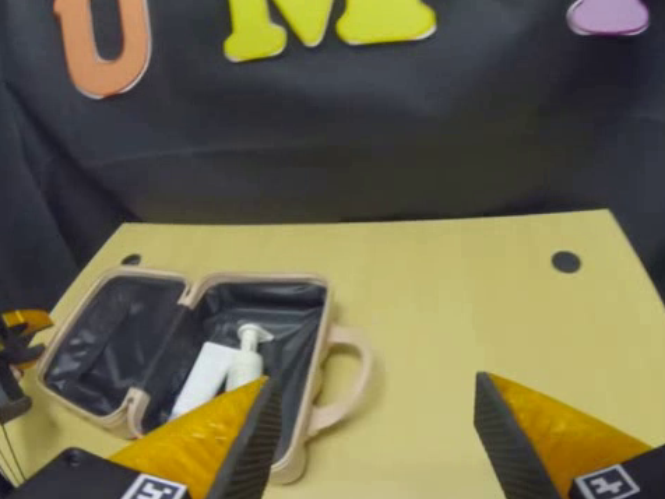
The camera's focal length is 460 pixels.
Estimate the camera's range to the surface at (639, 385).
Answer:
450 millimeters
Could you work out the distance between the surface at (224, 10) and the surface at (414, 21)?
Answer:
302 millimeters
Which object lies further away from the lens, the surface at (224, 10) or the surface at (275, 224)?
Answer:
the surface at (275, 224)
The surface at (91, 4) to the surface at (275, 224), how far?
Answer:
615 millimeters
Please tell me the depth of the surface at (91, 4) as seen from the camera.
Answer:
661 millimeters
From this vantage point, how far off is the surface at (607, 480)?
Answer:
74 millimeters
Depth reading at the surface at (137, 112)?
Answer:
779 millimeters
